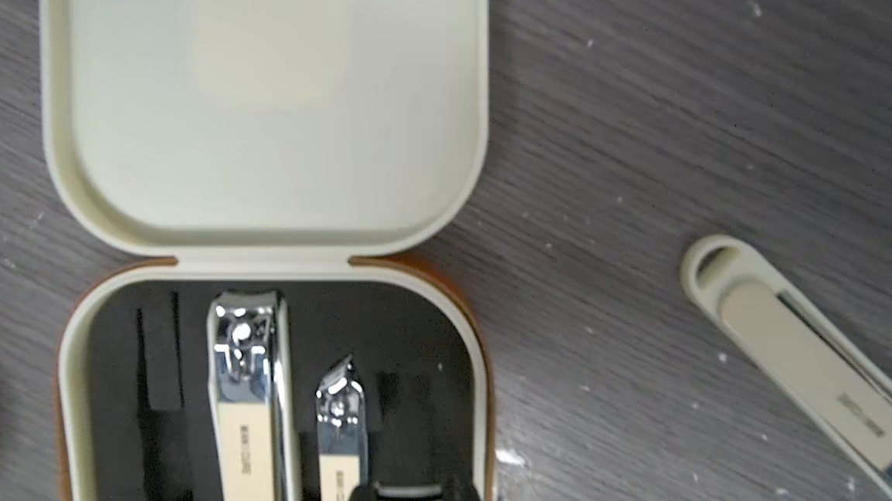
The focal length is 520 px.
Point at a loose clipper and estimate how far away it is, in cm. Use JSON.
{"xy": [829, 379], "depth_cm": 12.5}
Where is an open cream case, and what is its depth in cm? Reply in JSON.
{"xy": [72, 468], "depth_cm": 13.1}
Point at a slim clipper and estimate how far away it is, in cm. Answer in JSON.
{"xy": [343, 425], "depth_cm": 13.1}
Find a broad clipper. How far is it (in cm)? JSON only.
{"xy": [250, 448], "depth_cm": 13.0}
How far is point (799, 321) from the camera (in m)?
0.12
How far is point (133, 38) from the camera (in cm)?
13.2
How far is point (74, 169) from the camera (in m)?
0.14
